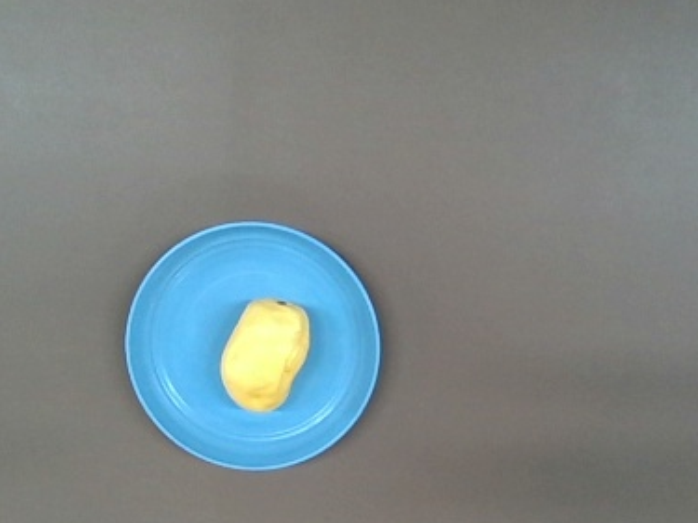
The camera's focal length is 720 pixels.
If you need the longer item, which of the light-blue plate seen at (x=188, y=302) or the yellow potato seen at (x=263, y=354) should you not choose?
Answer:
The yellow potato.
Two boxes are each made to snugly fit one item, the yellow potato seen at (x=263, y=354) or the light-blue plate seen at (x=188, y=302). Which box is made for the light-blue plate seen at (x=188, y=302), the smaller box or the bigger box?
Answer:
The bigger box.
